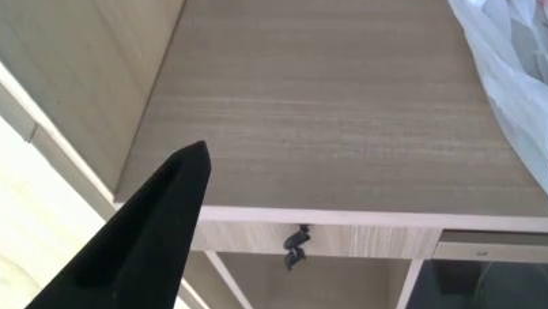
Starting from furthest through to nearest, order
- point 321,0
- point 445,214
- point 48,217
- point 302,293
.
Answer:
point 302,293 → point 321,0 → point 48,217 → point 445,214

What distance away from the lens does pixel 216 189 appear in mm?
436

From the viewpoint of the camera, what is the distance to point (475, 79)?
481 mm

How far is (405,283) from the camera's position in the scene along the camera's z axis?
2.148 feet

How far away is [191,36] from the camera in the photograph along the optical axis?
1.862 feet

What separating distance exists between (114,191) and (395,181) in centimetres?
26.5

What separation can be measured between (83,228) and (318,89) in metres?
0.275

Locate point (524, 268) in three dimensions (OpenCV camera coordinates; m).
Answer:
(0.622, 0.285, 1.032)

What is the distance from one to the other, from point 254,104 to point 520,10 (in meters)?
0.345

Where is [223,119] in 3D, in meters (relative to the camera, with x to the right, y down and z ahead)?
(-0.050, -0.036, 0.485)

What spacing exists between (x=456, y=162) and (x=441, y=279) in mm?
737

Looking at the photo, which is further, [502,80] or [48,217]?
[48,217]

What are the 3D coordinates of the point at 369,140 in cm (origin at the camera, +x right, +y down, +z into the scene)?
(9.7, -1.3, 44.8)

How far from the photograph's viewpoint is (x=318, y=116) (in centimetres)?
47.4

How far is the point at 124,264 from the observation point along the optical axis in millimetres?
90

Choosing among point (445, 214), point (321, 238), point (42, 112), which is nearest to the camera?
point (42, 112)

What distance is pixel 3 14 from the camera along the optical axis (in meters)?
0.311

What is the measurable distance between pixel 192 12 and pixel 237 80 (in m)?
0.139

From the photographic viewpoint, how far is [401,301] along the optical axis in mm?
724

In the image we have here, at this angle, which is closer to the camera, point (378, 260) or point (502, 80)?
point (502, 80)

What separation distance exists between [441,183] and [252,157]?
7.29 inches

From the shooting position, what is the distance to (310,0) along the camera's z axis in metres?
0.589

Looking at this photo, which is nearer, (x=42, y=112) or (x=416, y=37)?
(x=42, y=112)
